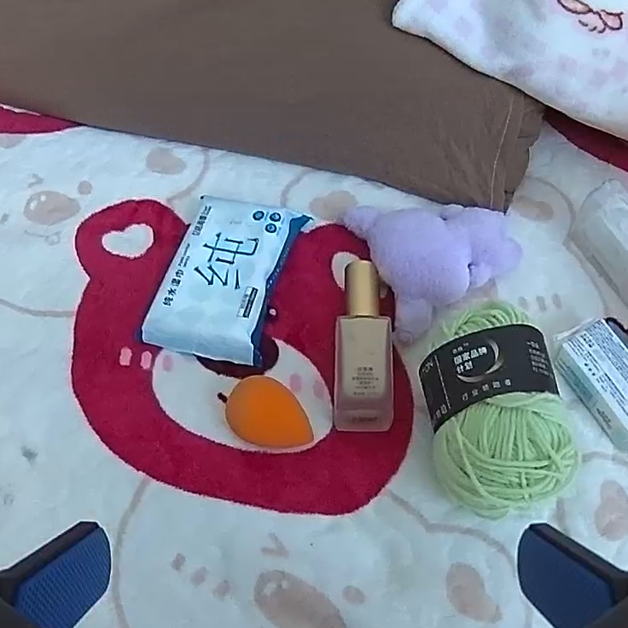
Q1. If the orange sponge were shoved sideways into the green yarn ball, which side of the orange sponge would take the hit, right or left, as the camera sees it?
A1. right

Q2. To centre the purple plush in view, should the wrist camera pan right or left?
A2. right

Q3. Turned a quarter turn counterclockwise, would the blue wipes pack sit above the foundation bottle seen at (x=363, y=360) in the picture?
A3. no

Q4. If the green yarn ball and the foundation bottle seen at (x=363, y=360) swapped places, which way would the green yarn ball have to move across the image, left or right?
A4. left

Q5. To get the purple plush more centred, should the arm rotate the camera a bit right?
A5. yes

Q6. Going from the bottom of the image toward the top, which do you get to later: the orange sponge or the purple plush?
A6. the purple plush

